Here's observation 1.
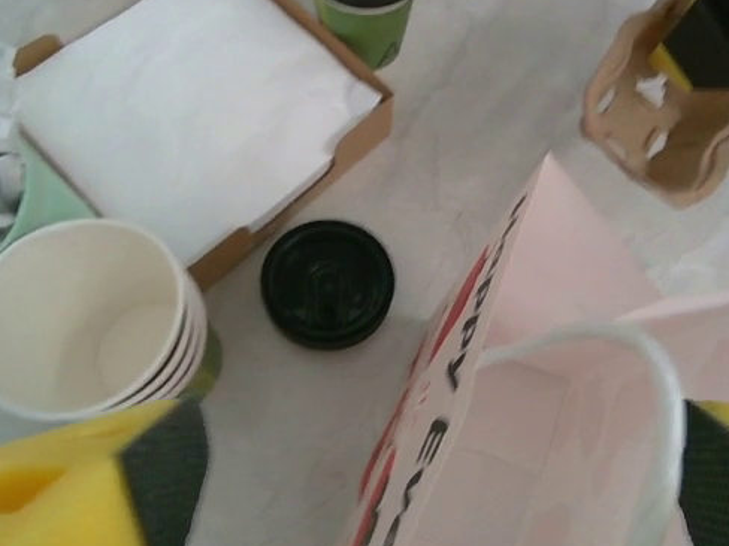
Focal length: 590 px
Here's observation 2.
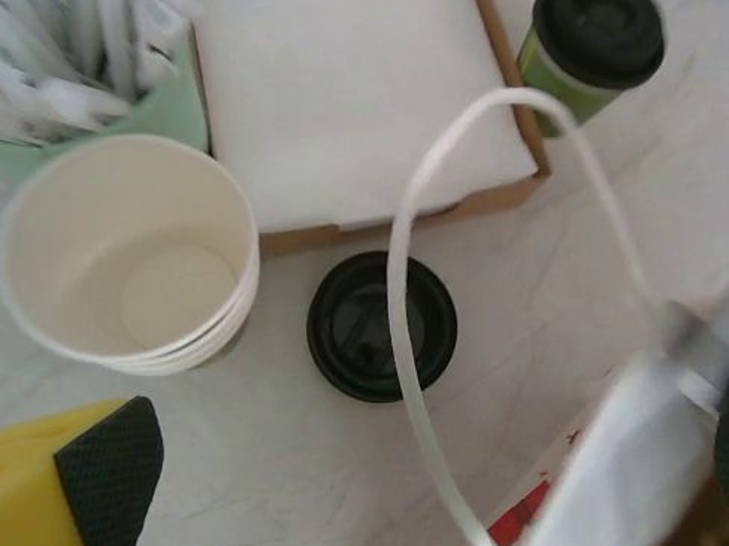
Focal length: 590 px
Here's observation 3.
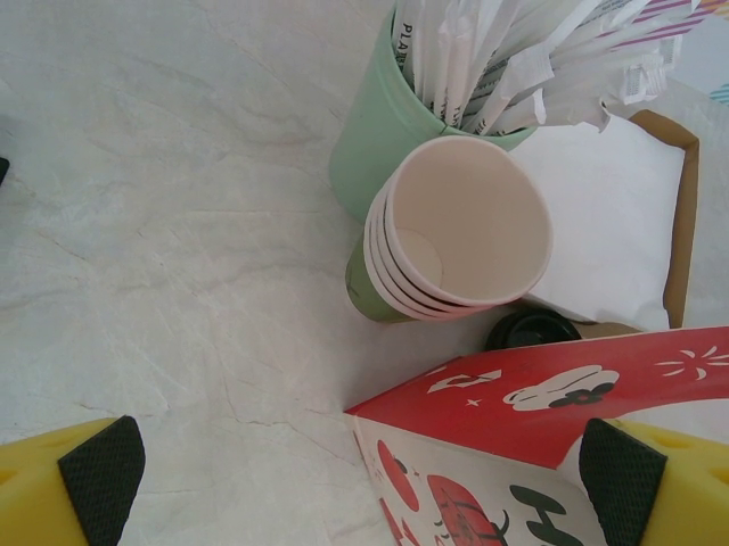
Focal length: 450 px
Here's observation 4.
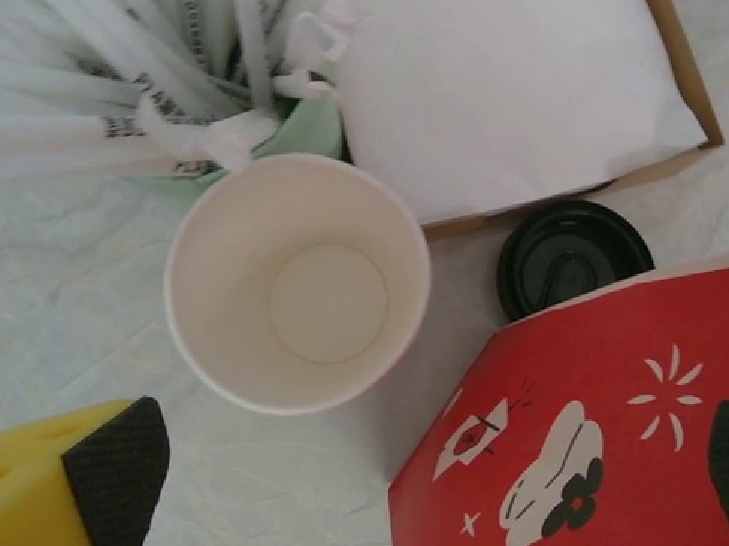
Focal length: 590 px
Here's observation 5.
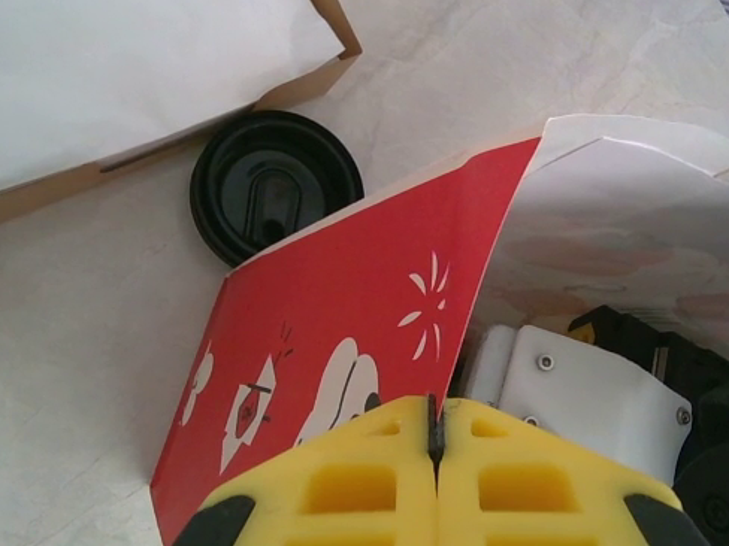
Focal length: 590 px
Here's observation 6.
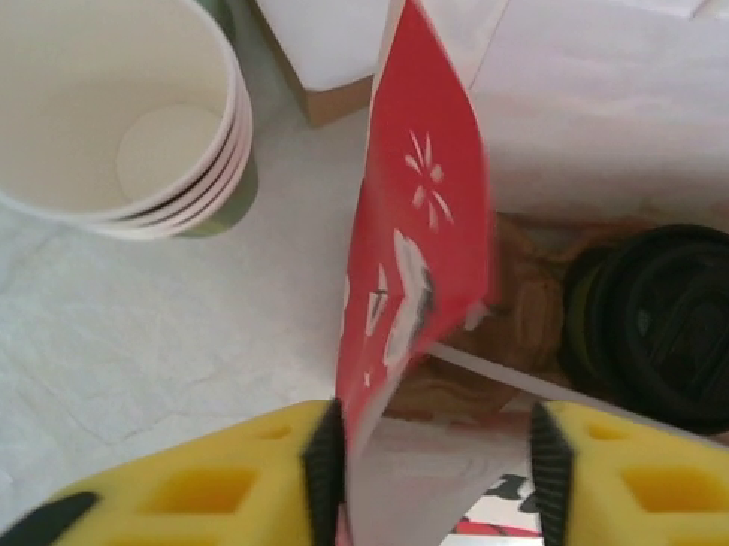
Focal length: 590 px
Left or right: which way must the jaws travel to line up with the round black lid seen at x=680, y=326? For the round black lid seen at x=680, y=326, it's right.
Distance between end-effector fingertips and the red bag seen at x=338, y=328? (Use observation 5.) I'd put it at 5.6 cm.
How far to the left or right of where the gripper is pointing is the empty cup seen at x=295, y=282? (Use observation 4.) Approximately 7.1 cm left.
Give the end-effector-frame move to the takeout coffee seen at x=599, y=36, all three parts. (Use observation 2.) Approximately 9.9 cm right, 1.3 cm up and 29.2 cm forward.
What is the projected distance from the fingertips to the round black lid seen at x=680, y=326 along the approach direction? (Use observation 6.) 12.7 cm along the approach axis.
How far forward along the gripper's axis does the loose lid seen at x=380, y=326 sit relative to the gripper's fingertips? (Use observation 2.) Close to 22.7 cm.
